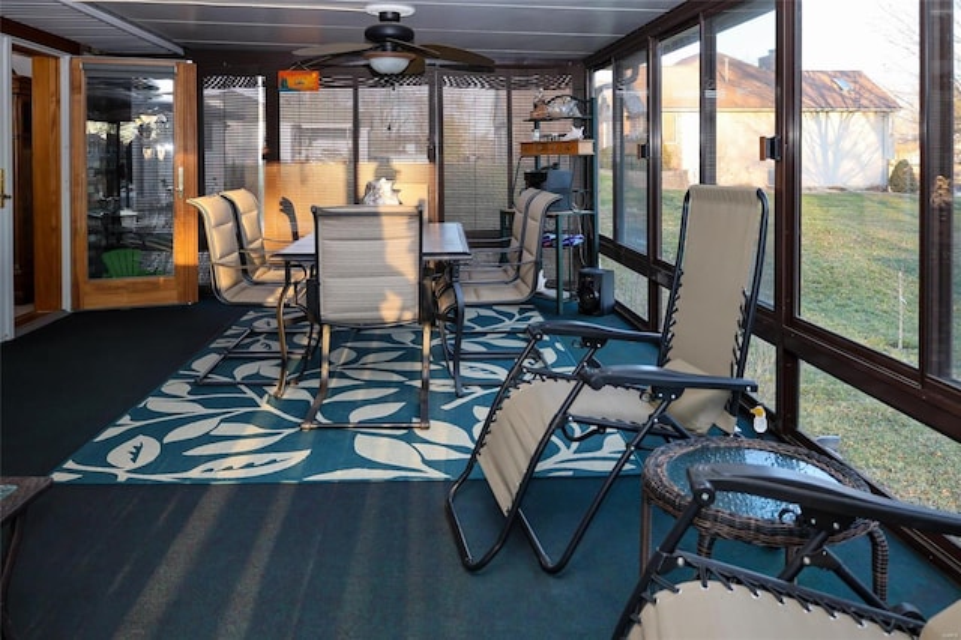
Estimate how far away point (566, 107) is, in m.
7.930
